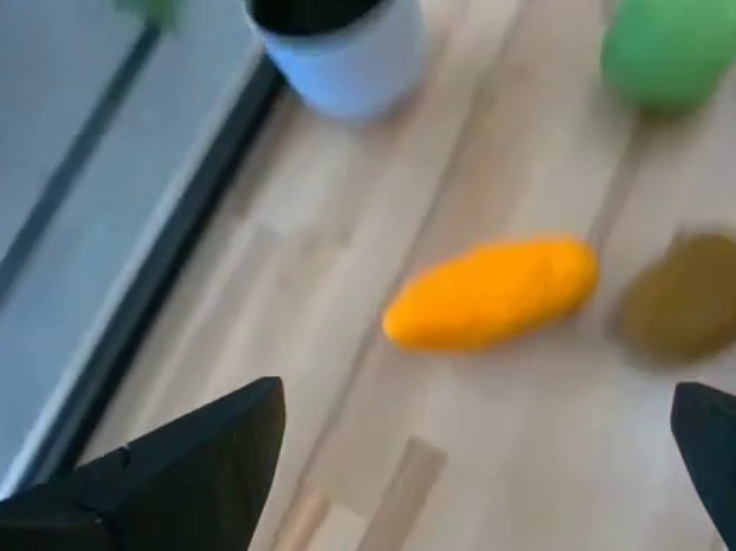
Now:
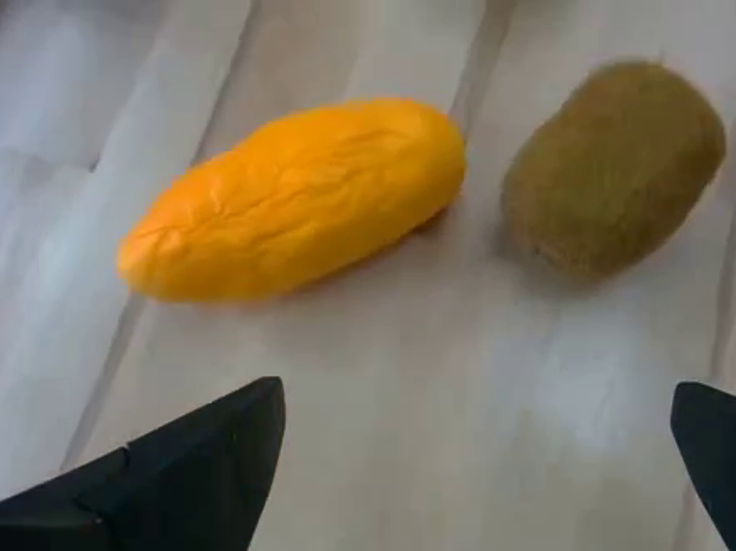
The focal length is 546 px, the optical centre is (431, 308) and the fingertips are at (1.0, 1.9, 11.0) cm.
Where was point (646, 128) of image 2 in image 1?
[719, 284]
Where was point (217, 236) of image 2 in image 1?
[449, 316]
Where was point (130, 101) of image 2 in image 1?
[372, 204]
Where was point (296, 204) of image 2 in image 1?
[495, 301]
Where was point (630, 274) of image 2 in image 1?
[703, 362]
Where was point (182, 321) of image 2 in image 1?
[406, 357]
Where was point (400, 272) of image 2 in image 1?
[546, 344]
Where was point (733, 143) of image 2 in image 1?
out of view
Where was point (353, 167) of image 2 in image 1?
[531, 281]
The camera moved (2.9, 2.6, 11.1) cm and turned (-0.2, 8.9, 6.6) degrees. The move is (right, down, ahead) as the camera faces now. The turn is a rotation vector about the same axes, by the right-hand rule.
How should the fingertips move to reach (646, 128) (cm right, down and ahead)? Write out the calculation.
Same point in image 1: (719, 284)
Lens distortion: small
Corrected for the turn = (719, 284) rotated by (0.2, -8.9, -6.6) degrees = (614, 258)
Disparity in y = 258 - 128 = 130 px
Pixels from centre = 258 - 308 = -50 px
Depth = (focal length * move down - pixels from centre * move ahead) / disparity = (546 * 2.6 - (-50) * 11.1) / 130 = (1419.6 - (-555)) / 130 = 1974.6 / 130 = 15.2 cm
Right of the camera = (x - centre x) * depth / focal length = (646 - 431) * 15.2 / 546 = 6.0 cm
Down from the camera = (y - centre y) * depth / focal length = (128 - 308) * 15.2 / 546 = -5.0 cm
Offset = (right, down, depth) - fingertips = (6.0, -5.0, 15.2) - (1.0, 1.9, 11.0) = (5.0, -6.9, 4.2) cm
Would closing now pinch that exact spot? no
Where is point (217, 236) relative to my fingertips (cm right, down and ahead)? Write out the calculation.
Same point in image 1: (449, 316)
Lens distortion: small
Corrected for the turn = (449, 316) rotated by (0.2, -8.9, -6.6) degrees = (365, 317)
Disparity in x = 365 - 217 = 148 px
Pixels from centre = 365 - 431 = -66 px
Depth = (focal length * move right - pixels from centre * move ahead) / disparity = (546 * 2.9 - (-66) * 11.1) / 148 = (1583.4 - (-732.6)) / 148 = 2316 / 148 = 15.6 cm
Right of the camera = (x - centre x) * depth / focal length = (217 - 431) * 15.6 / 546 = -6.1 cm
Down from the camera = (y - centre y) * depth / focal length = (236 - 308) * 15.6 / 546 = -2.1 cm
Offset = (right, down, depth) - fingertips = (-6.1, -2.1, 15.6) - (1.0, 1.9, 11.0) = (-7.1, -4.0, 4.6) cm
Would closing now pinch that exact spot? no
